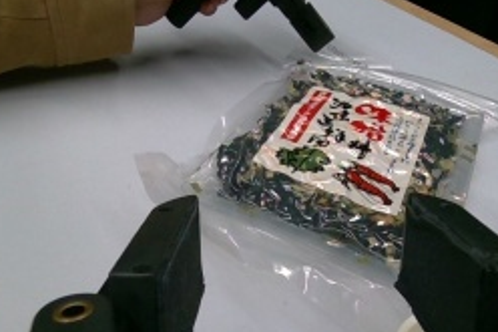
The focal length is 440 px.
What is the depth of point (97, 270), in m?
0.24
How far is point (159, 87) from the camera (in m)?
0.38
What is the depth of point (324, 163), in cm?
29.4
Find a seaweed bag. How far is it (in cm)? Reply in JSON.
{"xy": [362, 133], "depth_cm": 32.2}
